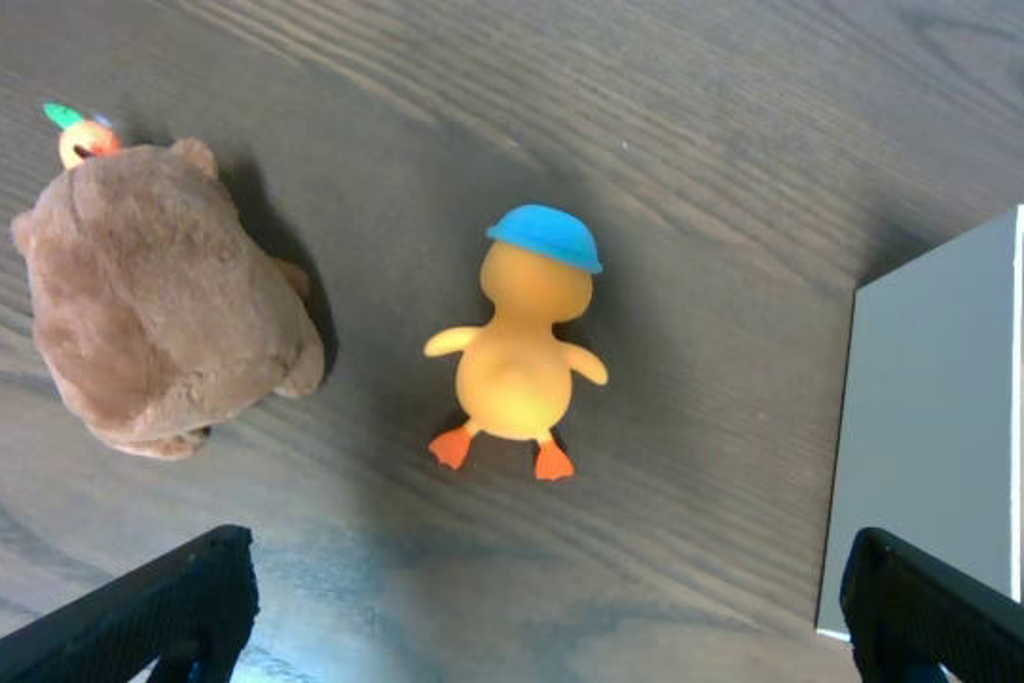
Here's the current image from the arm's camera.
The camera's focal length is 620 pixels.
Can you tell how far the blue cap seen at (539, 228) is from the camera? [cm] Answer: It's roughly 26.3 cm from the lens.
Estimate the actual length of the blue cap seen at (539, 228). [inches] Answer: Around 1.7 in, longest side.
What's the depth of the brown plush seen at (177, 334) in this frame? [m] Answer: It's roughly 0.195 m from the lens.
